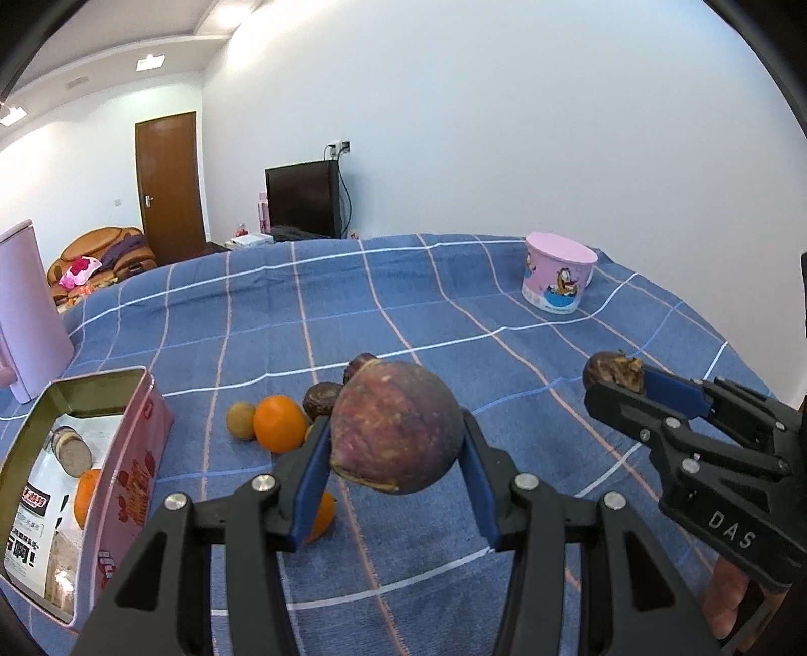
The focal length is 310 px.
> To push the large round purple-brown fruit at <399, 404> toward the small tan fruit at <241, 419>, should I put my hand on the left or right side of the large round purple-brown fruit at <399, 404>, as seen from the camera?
right
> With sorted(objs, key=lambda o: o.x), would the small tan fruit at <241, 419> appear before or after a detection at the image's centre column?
before
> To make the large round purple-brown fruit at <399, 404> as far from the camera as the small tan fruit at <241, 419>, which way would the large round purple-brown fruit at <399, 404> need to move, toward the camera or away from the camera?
away from the camera
